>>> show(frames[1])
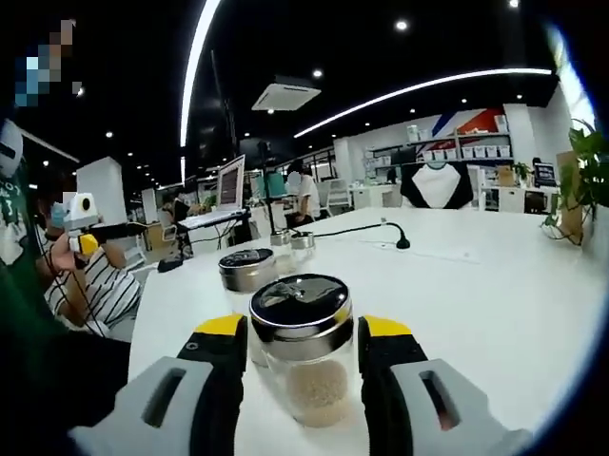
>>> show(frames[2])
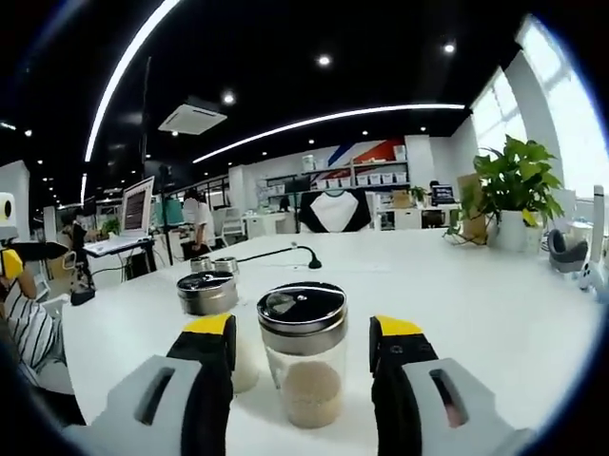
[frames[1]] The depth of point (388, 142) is 5.05 meters.
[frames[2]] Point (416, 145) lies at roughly 4.16 meters from the camera.
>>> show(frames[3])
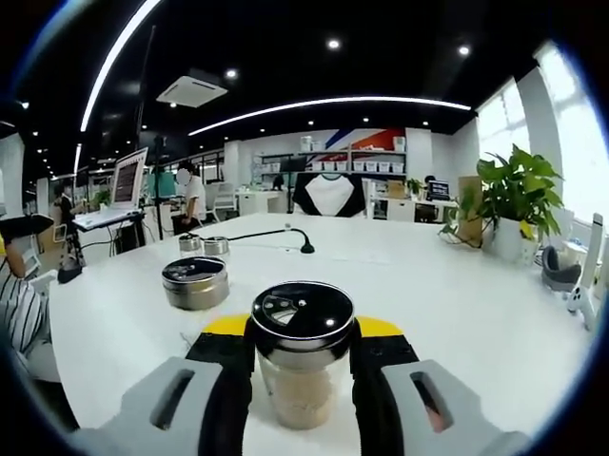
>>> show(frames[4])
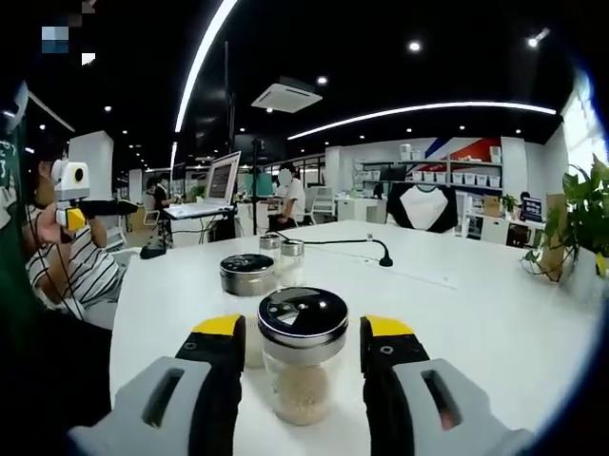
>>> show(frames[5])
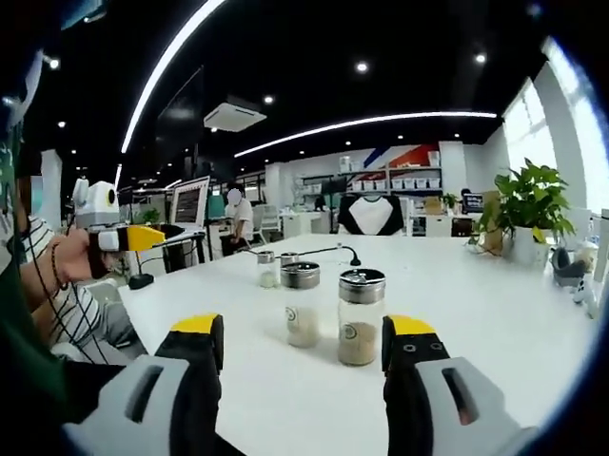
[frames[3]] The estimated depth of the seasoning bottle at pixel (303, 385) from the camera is 0.09 meters.
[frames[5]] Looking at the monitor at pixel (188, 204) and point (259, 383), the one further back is the monitor at pixel (188, 204).
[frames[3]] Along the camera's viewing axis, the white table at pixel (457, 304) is 0.24 meters out.
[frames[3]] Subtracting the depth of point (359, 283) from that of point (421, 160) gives 3.75 meters.
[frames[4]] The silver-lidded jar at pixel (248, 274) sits 0.16 meters from the camera.
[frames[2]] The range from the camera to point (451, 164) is 3.91 meters.
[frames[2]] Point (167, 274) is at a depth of 0.53 meters.
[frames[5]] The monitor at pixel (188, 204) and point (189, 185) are 0.10 meters apart.
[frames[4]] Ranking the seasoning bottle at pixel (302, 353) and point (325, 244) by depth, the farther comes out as point (325, 244).
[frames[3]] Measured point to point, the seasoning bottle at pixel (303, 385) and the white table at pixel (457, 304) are 0.30 meters apart.
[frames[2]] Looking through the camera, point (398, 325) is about 0.09 meters away.
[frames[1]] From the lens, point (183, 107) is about 2.22 meters away.
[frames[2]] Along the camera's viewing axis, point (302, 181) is 4.02 meters out.
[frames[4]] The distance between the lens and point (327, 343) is 0.09 meters.
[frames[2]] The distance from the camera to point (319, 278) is 0.46 meters.
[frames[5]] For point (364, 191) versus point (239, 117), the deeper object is point (364, 191).
